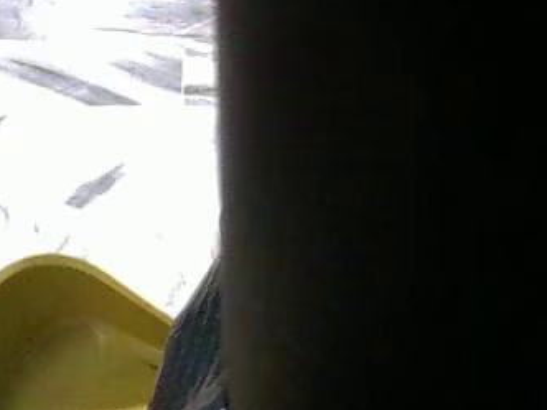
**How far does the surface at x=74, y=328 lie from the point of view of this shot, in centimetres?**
~60.1 cm.

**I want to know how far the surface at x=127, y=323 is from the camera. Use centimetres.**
~58.8 cm.

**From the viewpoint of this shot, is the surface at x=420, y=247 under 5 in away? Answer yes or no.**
Yes.

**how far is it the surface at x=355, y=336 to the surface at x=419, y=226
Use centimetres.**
~1.3 cm.

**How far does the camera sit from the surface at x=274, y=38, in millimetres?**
~68 mm.

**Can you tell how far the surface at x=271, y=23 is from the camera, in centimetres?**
~6.8 cm.

